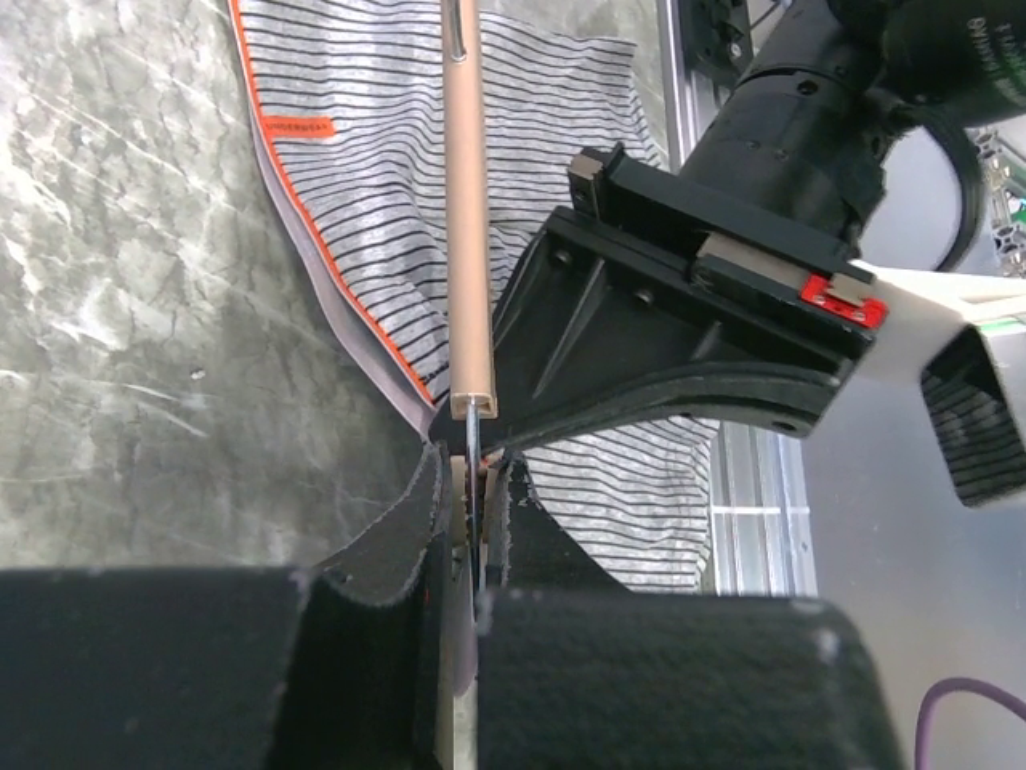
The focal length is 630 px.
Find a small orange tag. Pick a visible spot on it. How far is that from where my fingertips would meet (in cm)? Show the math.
Where the fingertips would meet: at (485, 463), depth ~ 14.9 cm
Small orange tag: at (279, 127), depth ~ 25.6 cm
Ahead = object depth - fingertip depth = 25.6 - 14.9 = 10.7 cm
Right of the fingertips ~ -8.9 cm
Down from the fingertips ~ -12.5 cm
Straight-line distance = sqrt(ahead**2 + right**2 + down**2) = sqrt(10.7**2 + (-8.9)**2 + (-12.5)**2) = 18.7 cm
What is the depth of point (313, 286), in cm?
25.4
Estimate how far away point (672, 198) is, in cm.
17.8
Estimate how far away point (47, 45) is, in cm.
22.1
